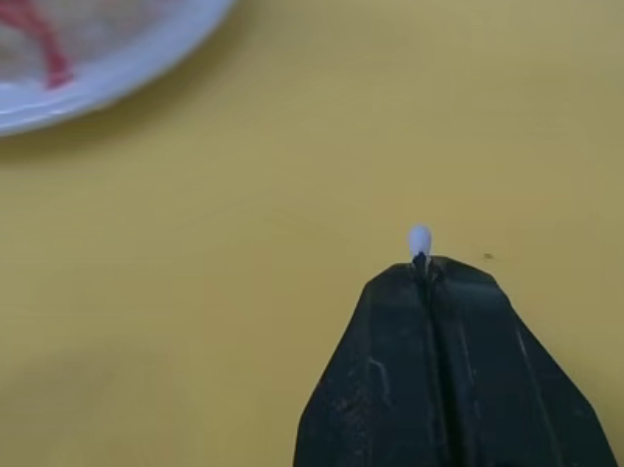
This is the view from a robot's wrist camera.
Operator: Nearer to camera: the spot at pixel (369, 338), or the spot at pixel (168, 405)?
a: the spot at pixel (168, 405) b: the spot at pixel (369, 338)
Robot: b
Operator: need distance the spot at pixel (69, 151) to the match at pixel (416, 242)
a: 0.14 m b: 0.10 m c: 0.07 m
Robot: b
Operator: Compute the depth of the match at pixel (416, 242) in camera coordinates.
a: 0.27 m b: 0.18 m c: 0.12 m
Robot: c
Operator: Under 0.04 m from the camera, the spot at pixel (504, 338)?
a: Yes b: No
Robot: b
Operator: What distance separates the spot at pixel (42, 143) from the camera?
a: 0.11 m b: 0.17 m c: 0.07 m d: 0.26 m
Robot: b
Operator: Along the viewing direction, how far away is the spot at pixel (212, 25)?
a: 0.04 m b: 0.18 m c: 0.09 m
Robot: b
